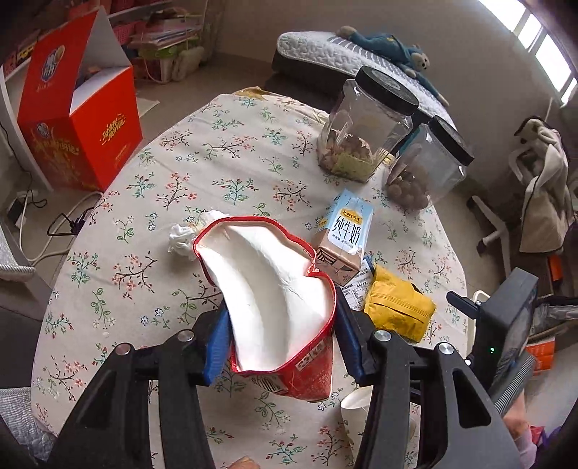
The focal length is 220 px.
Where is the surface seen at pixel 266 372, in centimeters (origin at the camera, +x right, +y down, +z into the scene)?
(-0.8, 5.7, 8.2)

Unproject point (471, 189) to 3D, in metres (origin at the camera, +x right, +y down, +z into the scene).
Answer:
(1.259, -0.330, 1.075)

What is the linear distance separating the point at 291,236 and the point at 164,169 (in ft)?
0.752

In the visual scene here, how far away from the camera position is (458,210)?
92.6cm

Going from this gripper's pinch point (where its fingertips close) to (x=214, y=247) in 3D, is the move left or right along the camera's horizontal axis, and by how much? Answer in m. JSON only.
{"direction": "left", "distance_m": 0.040}

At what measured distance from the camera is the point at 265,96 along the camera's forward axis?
380mm

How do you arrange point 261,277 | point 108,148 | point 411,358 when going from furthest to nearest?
1. point 108,148
2. point 261,277
3. point 411,358

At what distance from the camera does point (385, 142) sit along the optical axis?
0.881 ft

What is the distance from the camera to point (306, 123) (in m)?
0.365

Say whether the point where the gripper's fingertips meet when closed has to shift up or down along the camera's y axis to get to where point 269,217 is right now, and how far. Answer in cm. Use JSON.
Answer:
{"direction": "up", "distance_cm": 6.1}

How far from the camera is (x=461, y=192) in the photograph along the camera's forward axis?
1.037 metres

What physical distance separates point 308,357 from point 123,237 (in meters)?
0.232

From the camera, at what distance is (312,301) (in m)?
0.102

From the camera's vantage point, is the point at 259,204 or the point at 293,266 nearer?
the point at 293,266

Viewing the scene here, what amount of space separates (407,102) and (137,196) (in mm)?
350

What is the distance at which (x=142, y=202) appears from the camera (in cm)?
22.9

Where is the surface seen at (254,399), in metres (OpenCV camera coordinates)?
(-0.029, 0.155, 0.173)

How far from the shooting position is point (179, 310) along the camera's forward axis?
0.634 ft

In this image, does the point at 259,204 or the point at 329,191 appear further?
the point at 329,191

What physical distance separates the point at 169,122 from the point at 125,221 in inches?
25.37

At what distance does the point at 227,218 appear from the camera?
0.129 metres

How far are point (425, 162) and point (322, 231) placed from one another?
0.673 ft

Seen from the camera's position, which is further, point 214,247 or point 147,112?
point 147,112

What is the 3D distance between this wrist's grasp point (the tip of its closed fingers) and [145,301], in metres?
0.153

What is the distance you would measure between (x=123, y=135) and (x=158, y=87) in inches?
20.29

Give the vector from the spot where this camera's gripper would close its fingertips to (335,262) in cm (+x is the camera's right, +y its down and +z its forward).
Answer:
(4.8, -1.2, 7.7)

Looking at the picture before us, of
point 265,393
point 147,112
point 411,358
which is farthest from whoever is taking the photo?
point 147,112
